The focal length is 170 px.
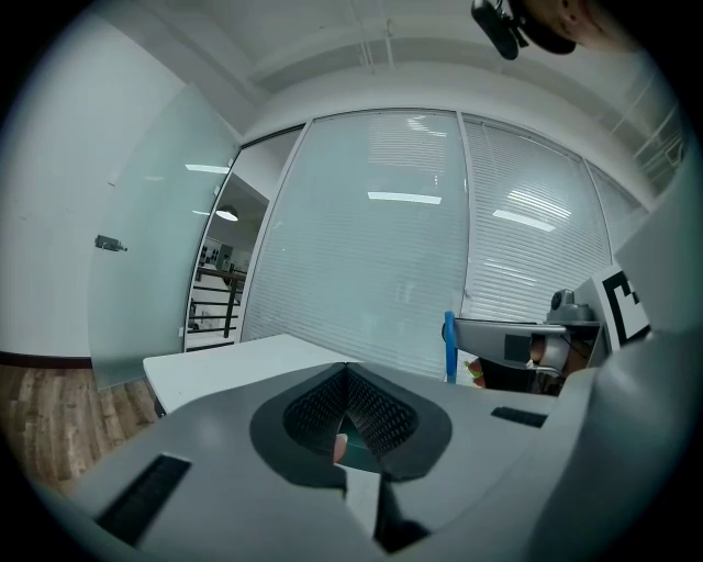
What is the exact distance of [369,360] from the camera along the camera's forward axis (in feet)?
2.287

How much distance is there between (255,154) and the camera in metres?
1.542

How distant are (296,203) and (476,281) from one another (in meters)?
1.065

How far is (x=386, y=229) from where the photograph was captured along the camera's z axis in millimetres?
767

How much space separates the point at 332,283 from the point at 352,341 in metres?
0.291

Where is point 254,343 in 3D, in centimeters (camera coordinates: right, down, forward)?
(-38.1, 24.5, 58.2)

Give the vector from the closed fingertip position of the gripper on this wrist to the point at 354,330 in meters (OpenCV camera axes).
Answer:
(0.009, 0.174, 0.627)

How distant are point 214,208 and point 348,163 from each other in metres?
1.526

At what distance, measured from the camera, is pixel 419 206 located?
73.9 centimetres

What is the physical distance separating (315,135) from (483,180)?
121.4 centimetres

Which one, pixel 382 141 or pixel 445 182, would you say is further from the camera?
pixel 382 141

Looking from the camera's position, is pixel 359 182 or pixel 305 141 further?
pixel 305 141

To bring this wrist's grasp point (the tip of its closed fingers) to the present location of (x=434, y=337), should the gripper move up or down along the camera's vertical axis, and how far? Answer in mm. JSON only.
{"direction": "down", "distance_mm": 185}

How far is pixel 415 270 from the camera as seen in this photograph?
0.702m

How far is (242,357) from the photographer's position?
0.451m

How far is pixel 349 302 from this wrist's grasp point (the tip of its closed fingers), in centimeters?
65.5

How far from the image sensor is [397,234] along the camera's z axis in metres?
0.750

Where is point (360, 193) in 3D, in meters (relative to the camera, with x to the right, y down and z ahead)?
(0.057, -0.477, 0.837)

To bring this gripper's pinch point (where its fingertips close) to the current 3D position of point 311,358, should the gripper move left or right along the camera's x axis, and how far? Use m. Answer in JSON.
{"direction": "left", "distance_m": 0.157}

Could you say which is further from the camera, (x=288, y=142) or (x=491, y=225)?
(x=288, y=142)

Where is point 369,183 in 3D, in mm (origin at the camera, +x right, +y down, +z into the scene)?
(106, -538, 833)

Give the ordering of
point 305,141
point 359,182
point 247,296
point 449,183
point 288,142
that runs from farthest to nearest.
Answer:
point 288,142
point 305,141
point 247,296
point 359,182
point 449,183

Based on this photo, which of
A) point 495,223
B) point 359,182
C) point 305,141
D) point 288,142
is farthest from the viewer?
point 288,142

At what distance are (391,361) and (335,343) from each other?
0.269m

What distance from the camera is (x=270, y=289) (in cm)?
90.5

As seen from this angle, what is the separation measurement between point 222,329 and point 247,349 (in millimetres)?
2058

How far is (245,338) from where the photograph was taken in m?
0.910
